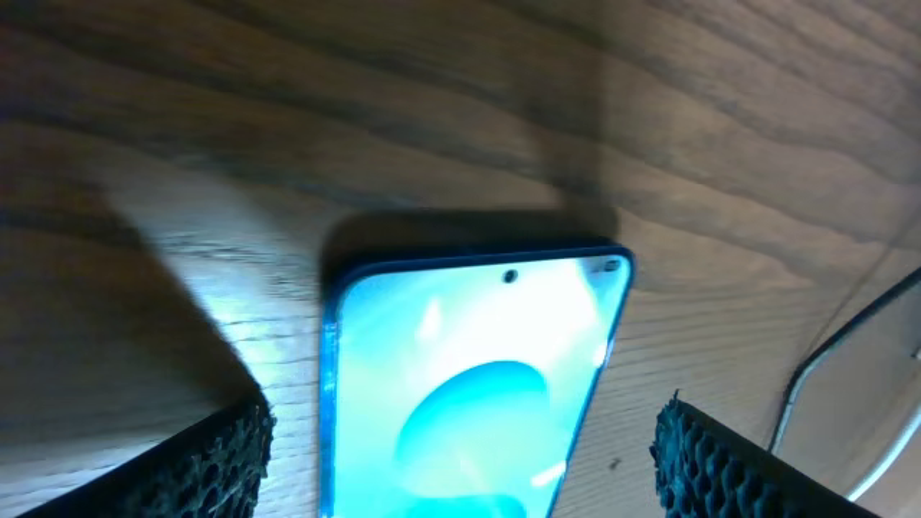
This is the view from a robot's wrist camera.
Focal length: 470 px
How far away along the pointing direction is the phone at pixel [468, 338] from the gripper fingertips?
0.6in.
